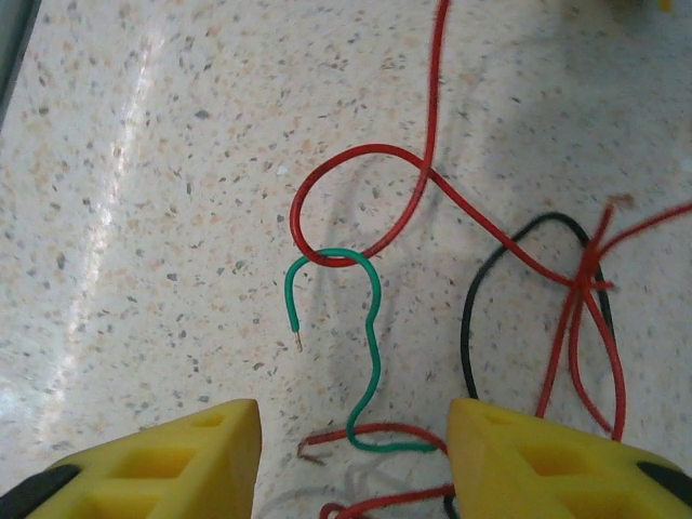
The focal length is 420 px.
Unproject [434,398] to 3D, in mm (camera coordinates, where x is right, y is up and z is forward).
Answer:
(35, -55, 173)

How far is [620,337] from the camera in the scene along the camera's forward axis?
190 mm

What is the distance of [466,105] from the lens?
179 mm

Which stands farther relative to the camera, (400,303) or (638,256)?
(638,256)

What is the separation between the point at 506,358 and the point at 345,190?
9.8 centimetres

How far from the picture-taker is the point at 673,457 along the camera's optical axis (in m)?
0.193

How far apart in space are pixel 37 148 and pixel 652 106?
260 mm

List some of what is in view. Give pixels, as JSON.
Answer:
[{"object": "green cable", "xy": [373, 314]}]

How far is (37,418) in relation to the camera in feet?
0.476

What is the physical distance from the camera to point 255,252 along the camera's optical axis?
161 millimetres

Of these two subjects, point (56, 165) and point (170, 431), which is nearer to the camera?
point (170, 431)

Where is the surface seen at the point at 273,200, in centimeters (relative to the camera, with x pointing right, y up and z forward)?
(-2.9, 2.4, 16.3)

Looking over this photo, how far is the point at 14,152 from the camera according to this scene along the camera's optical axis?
0.146 meters

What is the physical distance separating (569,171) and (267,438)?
0.171m

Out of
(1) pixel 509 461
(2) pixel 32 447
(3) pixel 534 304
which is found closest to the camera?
(1) pixel 509 461

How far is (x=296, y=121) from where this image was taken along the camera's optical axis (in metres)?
0.165

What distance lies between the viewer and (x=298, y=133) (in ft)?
0.543
